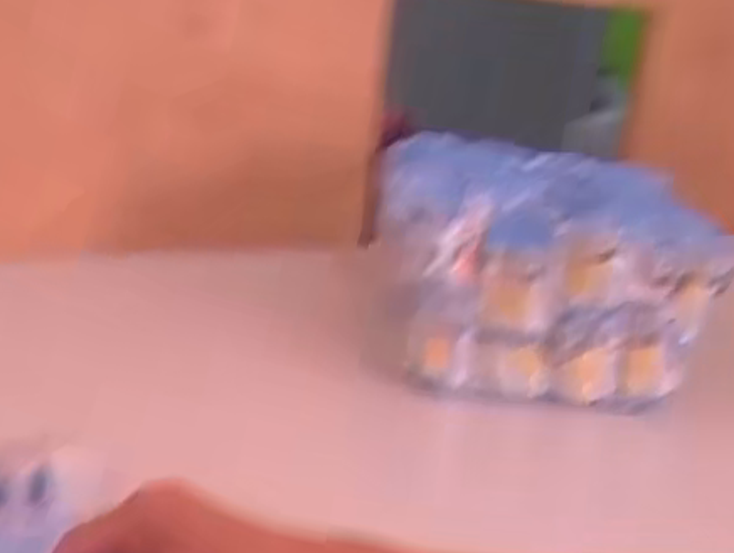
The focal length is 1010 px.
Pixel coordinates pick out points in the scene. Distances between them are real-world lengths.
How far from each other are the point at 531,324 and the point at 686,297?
15.4 cm

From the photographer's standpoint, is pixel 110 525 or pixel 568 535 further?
pixel 568 535

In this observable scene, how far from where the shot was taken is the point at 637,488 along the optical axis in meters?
1.125

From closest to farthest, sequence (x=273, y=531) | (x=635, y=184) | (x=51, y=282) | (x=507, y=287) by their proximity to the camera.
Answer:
(x=273, y=531), (x=507, y=287), (x=51, y=282), (x=635, y=184)

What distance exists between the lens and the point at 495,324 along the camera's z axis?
973mm

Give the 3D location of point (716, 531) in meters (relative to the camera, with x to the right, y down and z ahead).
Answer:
(0.415, 0.303, 1.175)

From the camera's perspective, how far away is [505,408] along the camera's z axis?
3.391 ft

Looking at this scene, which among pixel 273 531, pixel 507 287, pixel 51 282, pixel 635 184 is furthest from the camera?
pixel 635 184

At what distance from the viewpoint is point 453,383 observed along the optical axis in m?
1.014

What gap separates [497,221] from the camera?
3.309ft

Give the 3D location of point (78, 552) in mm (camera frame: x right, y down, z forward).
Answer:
(-133, 127, 467)

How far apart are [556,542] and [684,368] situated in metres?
0.290

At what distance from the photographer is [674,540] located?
1.168 meters

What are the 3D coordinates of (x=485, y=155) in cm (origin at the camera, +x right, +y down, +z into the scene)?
(15.0, -15.2, 127.3)

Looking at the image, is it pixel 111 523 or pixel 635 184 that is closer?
pixel 111 523

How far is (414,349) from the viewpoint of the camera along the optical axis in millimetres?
1000

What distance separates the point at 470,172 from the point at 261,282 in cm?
29.6

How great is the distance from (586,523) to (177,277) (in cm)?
56.1

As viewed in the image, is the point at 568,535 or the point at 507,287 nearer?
the point at 507,287

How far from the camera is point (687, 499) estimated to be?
45.11 inches

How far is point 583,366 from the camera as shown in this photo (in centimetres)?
100.3

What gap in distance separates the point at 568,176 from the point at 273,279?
39.5 centimetres

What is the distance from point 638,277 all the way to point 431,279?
0.661ft
